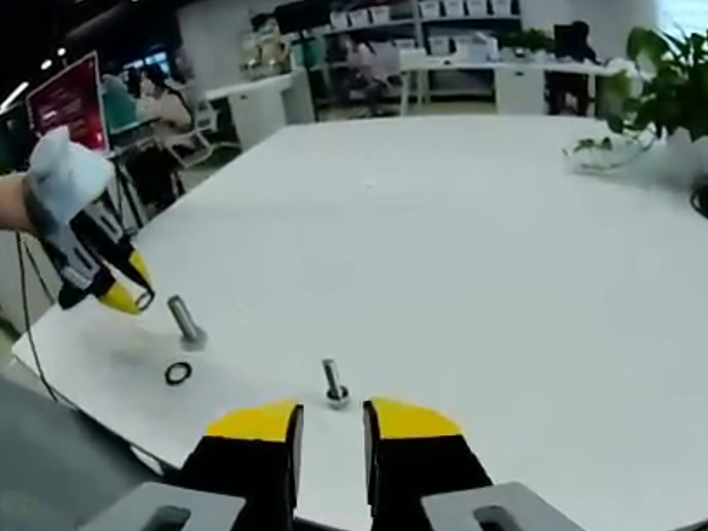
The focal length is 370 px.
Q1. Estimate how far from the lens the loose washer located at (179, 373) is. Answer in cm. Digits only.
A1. 37.5

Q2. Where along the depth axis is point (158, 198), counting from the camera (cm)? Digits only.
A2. 263.2

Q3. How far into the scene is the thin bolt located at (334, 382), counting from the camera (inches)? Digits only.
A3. 12.3

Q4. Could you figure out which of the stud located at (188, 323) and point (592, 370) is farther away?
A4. stud located at (188, 323)

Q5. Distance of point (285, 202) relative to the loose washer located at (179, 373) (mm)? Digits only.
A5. 439

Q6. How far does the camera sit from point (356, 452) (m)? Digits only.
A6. 0.282

